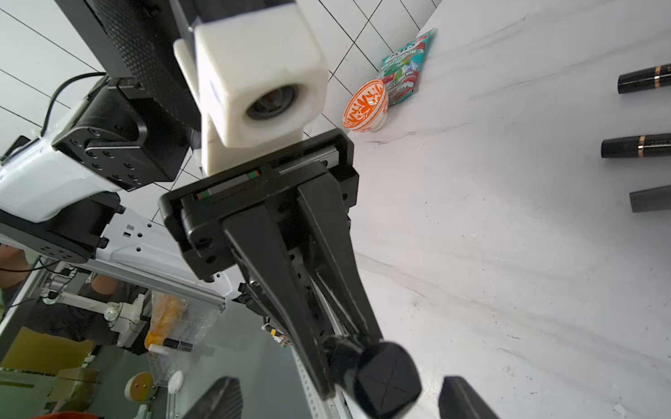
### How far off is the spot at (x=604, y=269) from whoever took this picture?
around 286 mm

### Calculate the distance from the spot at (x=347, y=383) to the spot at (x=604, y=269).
around 298 mm

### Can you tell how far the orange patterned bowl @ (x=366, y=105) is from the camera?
around 668 mm

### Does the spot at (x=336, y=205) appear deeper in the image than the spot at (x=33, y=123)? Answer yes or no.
no

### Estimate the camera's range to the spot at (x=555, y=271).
around 314 mm

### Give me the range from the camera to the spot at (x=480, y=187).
around 421 mm

